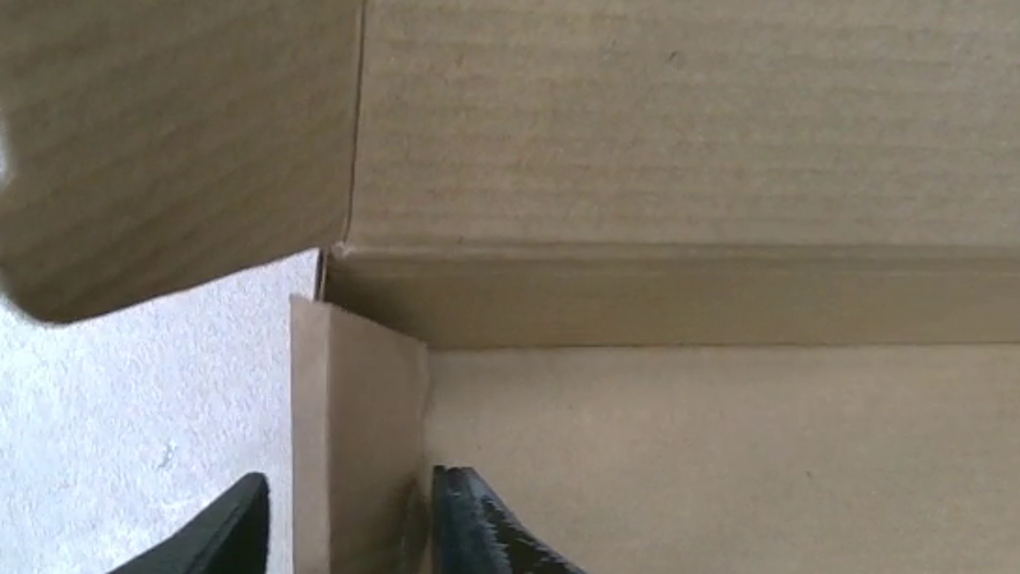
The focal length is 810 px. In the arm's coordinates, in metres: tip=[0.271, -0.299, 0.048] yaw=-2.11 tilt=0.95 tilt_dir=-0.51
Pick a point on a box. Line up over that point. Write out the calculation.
Box: at (720, 154)
Spot straight below the gripper: (361, 480)
Offset right in the image: about 0.051 m
Offset up in the image: about 0.046 m
Image right, in the arm's axes = (cos(yaw), sin(yaw)) = (cos(-2.11), sin(-2.11)) = (-0.513, -0.858)
Image up, in the arm's axes = (-sin(yaw), cos(yaw)) = (0.858, -0.513)
Move = offset right * image right + offset up * image up = 0.051 * (-0.513, -0.858) + 0.046 * (0.858, -0.513) = (0.013, -0.067) m
Target = tip + move = (0.271, -0.299) + (0.013, -0.067) = (0.284, -0.366) m
Length of the move = sqrt(0.013^2 + (-0.067)^2) = 0.068 m
Lined up already (within 0.02 m)? 0.068 >= 0.02, so no
